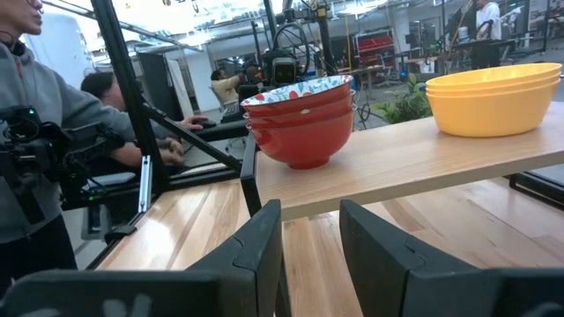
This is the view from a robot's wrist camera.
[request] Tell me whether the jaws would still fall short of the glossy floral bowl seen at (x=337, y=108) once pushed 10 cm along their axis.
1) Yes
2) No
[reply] 1
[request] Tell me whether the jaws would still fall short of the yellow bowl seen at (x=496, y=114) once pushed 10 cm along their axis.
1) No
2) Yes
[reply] 2
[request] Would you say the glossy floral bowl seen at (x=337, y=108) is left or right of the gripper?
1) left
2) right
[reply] 2
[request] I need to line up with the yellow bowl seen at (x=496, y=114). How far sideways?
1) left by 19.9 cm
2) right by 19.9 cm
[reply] 2
